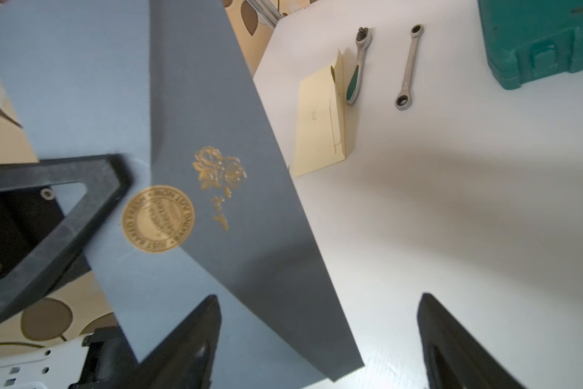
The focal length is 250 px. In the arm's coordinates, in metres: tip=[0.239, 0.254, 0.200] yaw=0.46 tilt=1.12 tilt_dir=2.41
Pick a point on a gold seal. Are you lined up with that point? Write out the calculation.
Gold seal: pixel (158, 219)
Where the gripper would land, going straight down: (446, 320)
Error right in the picture ≈ -0.052 m
Error up in the picture ≈ 0.032 m
Picture right, in the arm's axes = (cos(yaw), sin(yaw)) = (cos(0.46), sin(0.46)) = (0.896, 0.444)
Picture up, in the arm's axes = (-sin(yaw), cos(yaw)) = (-0.444, 0.896)
Move = error right × picture right + error up × picture up = -0.052 × (0.896, 0.444) + 0.032 × (-0.444, 0.896) = (-0.061, 0.006) m
Target = tip + move = (0.239, 0.254) + (-0.061, 0.006) = (0.178, 0.260) m
Length of the move = √((-0.061)² + 0.006²) = 0.061 m
Lined up (within 0.02 m)? 0.061 ≥ 0.02, so no
